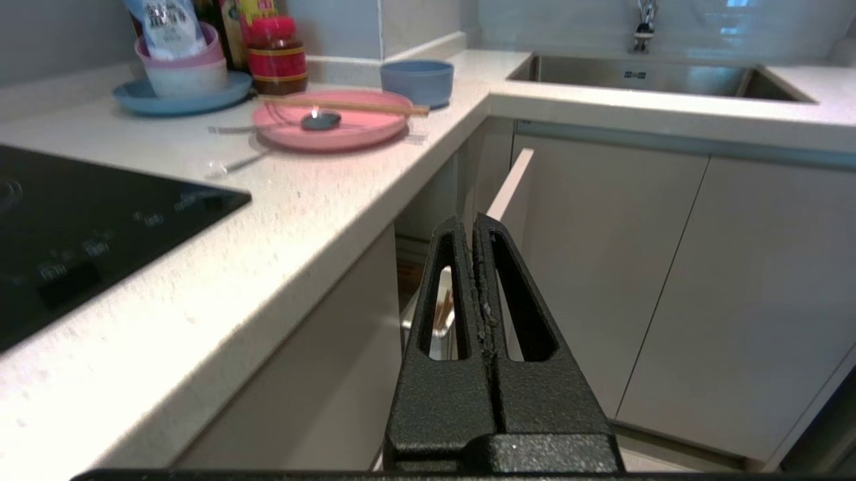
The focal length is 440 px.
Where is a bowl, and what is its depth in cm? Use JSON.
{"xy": [417, 79], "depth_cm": 62.0}
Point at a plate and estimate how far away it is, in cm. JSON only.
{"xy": [135, 95], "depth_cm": 64.5}
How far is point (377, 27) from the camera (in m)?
0.732
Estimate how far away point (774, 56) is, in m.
1.041
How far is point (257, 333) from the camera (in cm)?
27.5
